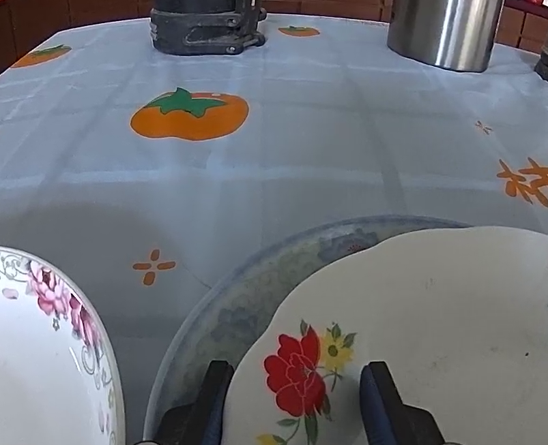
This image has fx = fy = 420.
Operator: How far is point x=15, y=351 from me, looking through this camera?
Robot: About 138 millimetres.
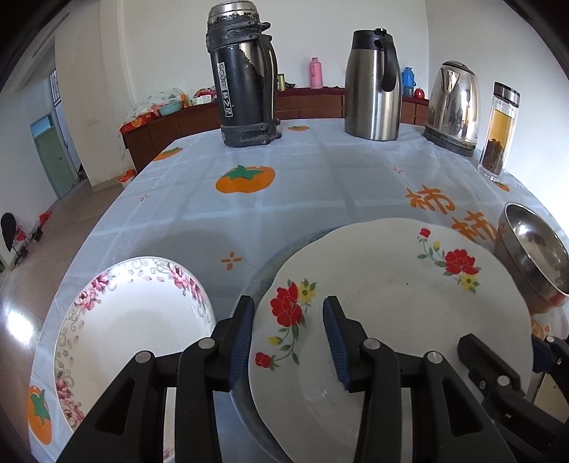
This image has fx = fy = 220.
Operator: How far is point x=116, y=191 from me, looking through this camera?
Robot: About 2306 millimetres.
